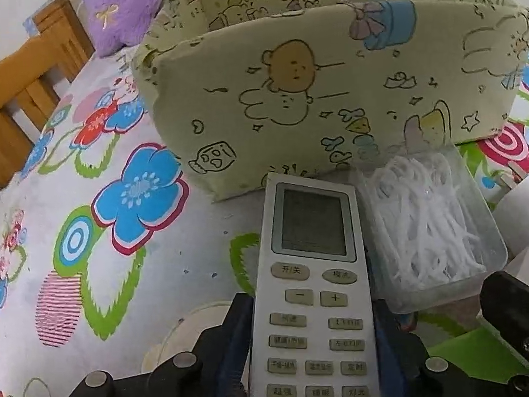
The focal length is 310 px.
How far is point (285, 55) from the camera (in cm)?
10.1
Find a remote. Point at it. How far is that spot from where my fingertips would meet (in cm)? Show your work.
Where the fingertips would meet: at (307, 304), depth ≈ 13.1 cm
Remote: at (314, 378), depth ≈ 8.7 cm
Ahead = object depth - fingertip depth = 8.7 - 13.1 = -4.4 cm
Right of the fingertips ≈ 0.2 cm
Down from the fingertips ≈ 1.3 cm
Straight-line distance = sqrt(ahead^2 + right^2 + down^2) = sqrt((-4.4)^2 + 0.2^2 + 1.3^2) = 4.6 cm
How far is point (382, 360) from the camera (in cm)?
8.9
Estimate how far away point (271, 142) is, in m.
0.141
